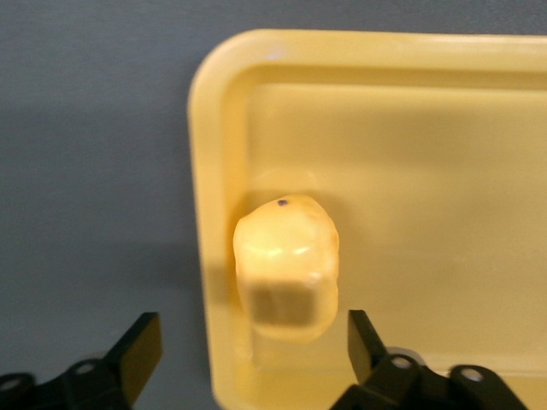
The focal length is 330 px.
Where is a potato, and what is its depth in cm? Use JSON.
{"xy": [286, 265], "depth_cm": 15.4}
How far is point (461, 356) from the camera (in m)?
0.24
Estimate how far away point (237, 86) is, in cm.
15.9
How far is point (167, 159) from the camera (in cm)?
19.0
